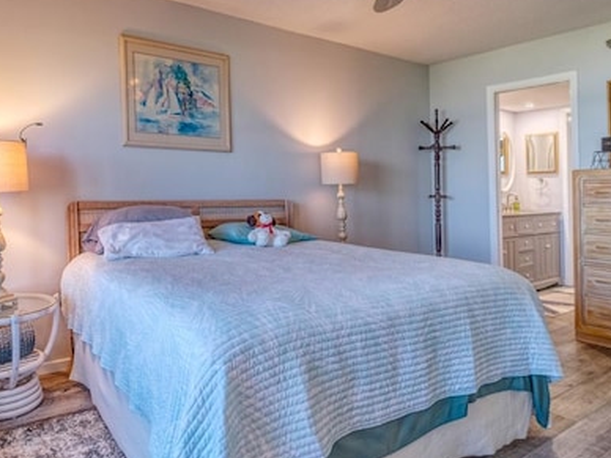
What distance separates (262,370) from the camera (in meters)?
1.30

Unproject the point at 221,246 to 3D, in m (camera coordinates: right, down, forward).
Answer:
(-0.60, 0.12, 3.22)

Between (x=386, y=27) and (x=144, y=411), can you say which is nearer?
(x=144, y=411)

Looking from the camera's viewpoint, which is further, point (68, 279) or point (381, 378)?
point (68, 279)

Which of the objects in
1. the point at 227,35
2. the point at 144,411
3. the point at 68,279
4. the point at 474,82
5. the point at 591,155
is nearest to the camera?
the point at 144,411

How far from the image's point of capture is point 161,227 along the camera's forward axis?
287 cm

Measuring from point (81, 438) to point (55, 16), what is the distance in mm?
2607

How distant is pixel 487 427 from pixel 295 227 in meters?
2.54

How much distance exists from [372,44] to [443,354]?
3.70 metres

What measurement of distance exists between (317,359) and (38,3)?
2916 mm

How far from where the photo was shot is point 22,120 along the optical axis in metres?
2.78

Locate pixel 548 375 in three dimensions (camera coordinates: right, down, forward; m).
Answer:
(1.02, 0.63, 2.15)

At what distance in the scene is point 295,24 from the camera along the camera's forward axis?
4.05 metres

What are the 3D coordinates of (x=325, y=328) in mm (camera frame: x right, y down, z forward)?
(54, 313, 1491)

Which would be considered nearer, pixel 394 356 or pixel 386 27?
pixel 394 356

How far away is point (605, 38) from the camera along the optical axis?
4.40 m

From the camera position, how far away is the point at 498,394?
2.14m

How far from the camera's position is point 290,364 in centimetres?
136

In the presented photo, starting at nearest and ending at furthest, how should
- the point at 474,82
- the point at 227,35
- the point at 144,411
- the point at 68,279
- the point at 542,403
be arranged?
the point at 144,411 < the point at 542,403 < the point at 68,279 < the point at 227,35 < the point at 474,82

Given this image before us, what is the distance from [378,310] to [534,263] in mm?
4805

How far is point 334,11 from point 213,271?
2578mm

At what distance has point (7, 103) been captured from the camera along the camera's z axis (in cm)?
272

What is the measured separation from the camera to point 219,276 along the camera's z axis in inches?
83.0
